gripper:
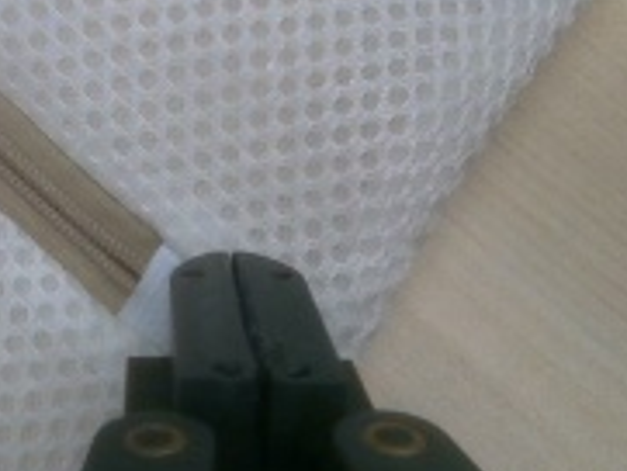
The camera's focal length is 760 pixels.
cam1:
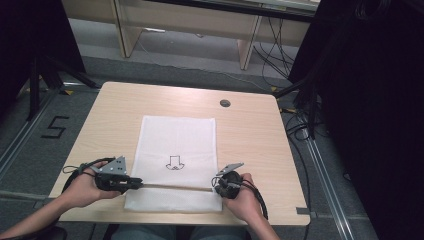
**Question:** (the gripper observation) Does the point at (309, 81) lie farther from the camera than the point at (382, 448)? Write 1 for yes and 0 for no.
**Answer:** 1

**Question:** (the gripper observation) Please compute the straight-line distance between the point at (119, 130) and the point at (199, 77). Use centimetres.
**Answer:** 1.3 cm.

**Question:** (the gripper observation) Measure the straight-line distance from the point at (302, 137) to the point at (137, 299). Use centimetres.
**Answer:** 3.0 cm.

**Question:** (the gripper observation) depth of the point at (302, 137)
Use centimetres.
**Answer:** 10.0 cm.

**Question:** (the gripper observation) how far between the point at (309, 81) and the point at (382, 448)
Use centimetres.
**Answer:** 5.3 cm.

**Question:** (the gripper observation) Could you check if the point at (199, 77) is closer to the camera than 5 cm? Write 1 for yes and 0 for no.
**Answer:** 0

